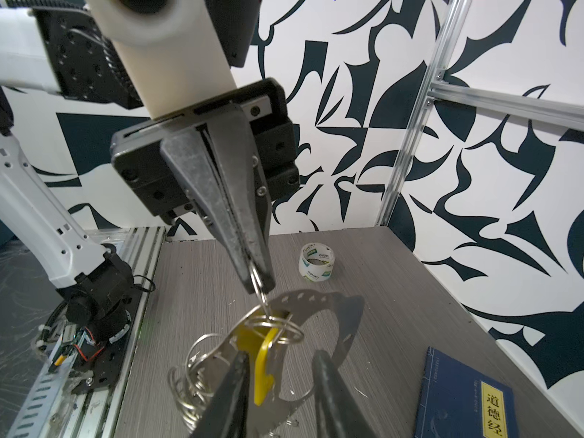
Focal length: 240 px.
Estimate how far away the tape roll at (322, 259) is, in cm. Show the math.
Actual span ≈ 10.0 cm
Edge pixels: (313, 281), (319, 243)
Span in pixels = sqrt((319 - 313)^2 + (281 - 243)^2) = 38 px
Distance = focal length * actual span / span in pixels = 240 * 10.0 / 38 = 63.2 cm
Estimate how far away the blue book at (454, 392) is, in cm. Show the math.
Actual span ≈ 16.0 cm
Edge pixels: (421, 392), (512, 392)
Span in pixels = 512 - 421 = 91 px
Distance = focal length * actual span / span in pixels = 240 * 16.0 / 91 = 42.2 cm
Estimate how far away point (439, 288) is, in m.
0.627
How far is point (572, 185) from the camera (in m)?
0.424
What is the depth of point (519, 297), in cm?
50.5
